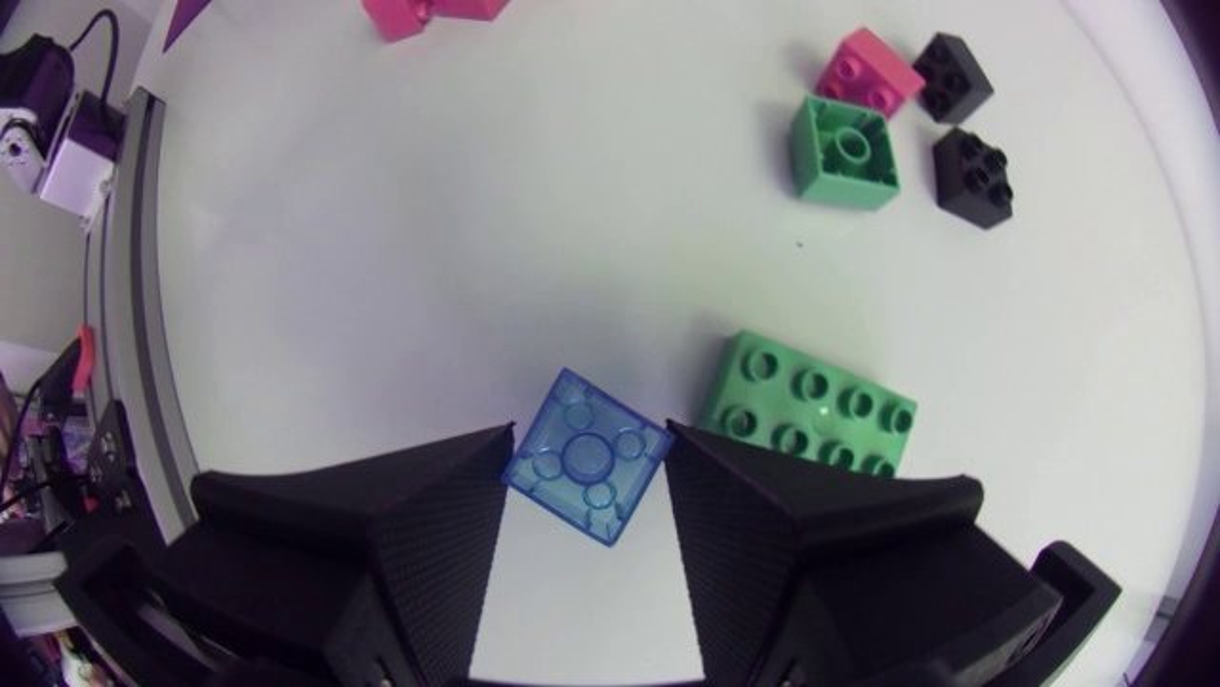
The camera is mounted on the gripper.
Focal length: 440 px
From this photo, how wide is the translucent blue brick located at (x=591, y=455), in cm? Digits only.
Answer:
2.8
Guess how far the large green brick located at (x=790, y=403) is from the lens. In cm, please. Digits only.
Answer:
10.7
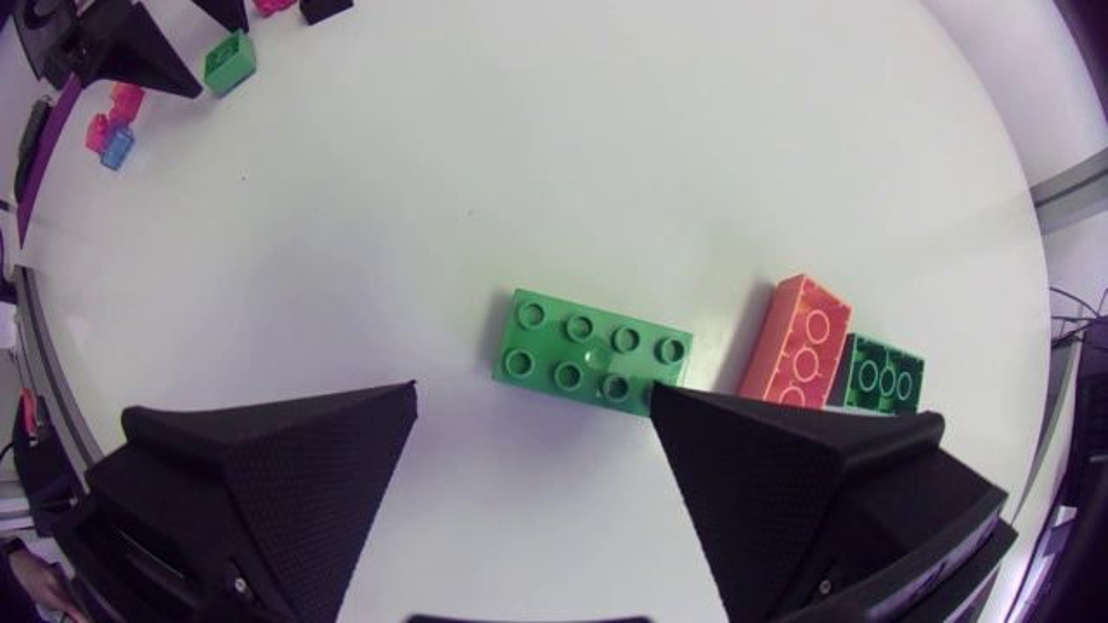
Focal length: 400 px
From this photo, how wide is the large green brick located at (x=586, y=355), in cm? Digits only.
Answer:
3.0
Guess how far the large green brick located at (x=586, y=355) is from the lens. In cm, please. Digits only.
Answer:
12.7
